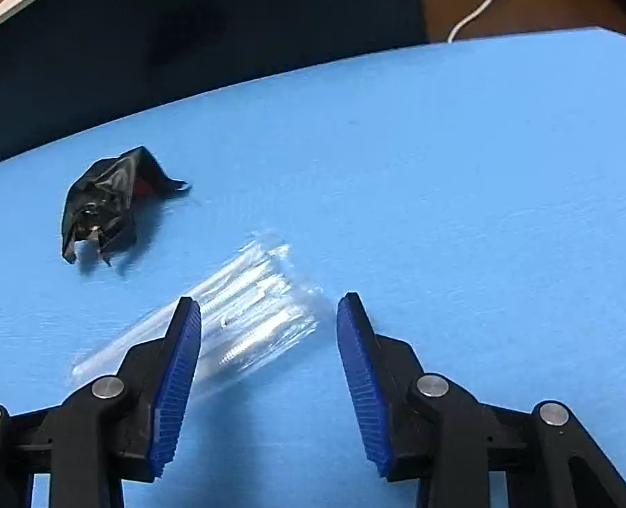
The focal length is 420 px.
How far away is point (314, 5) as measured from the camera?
179 mm

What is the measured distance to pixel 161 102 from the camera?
228mm

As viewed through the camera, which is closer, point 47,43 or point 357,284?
point 357,284

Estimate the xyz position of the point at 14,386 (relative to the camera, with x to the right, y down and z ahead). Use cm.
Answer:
(-13.2, 6.5, 14.9)

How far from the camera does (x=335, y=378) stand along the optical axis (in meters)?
0.12

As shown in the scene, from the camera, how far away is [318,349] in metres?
0.13

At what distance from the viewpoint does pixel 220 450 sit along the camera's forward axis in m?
0.12

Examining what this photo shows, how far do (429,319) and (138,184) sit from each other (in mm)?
137

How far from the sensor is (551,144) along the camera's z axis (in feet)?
0.47

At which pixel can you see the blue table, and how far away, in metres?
(507, 197), 0.138 metres

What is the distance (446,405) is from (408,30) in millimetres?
185

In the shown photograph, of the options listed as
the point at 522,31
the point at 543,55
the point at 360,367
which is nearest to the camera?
the point at 360,367

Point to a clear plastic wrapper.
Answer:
(246,313)

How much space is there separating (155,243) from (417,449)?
0.457 ft

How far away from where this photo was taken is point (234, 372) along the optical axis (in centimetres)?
13.2

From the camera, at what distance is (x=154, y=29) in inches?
7.30

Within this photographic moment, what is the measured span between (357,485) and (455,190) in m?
0.10

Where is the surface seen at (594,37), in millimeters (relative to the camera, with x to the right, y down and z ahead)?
(156, -108, 167)

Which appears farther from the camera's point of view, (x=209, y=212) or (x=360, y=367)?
(x=209, y=212)
